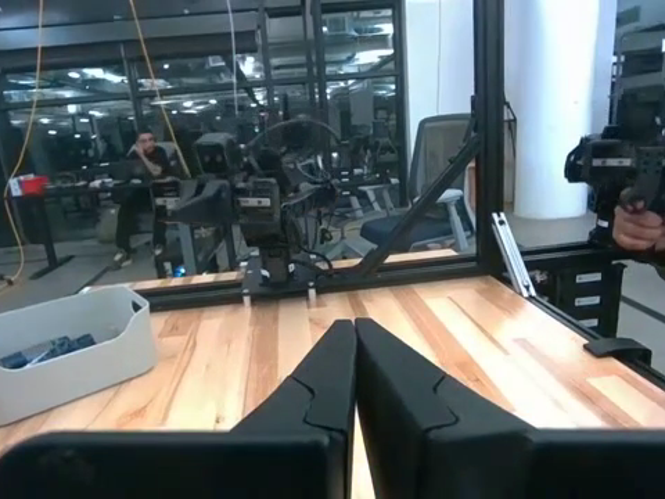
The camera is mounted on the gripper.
From the lens, the spot at pixel (x=175, y=323) is about 68cm away.
Measured from the camera, the farther of the spot at pixel (x=36, y=233) and the spot at pixel (x=317, y=373) is the spot at pixel (x=36, y=233).
From the viewpoint, the spot at pixel (x=395, y=60) is farther than the spot at pixel (x=406, y=236) by approximately 313cm.
